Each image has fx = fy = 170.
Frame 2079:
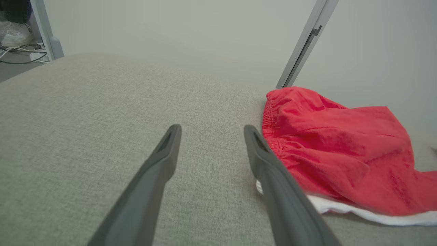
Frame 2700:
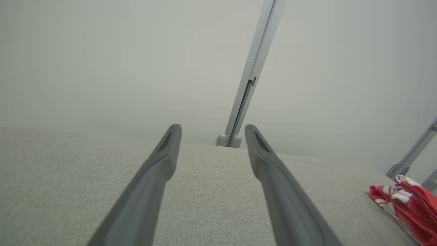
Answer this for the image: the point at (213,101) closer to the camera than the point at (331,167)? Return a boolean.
False

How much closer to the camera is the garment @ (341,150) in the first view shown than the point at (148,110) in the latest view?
45.6 cm.

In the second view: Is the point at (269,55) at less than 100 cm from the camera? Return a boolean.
True

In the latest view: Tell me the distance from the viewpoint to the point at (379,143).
87.4 cm.

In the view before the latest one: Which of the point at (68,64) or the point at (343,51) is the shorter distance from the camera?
The point at (68,64).

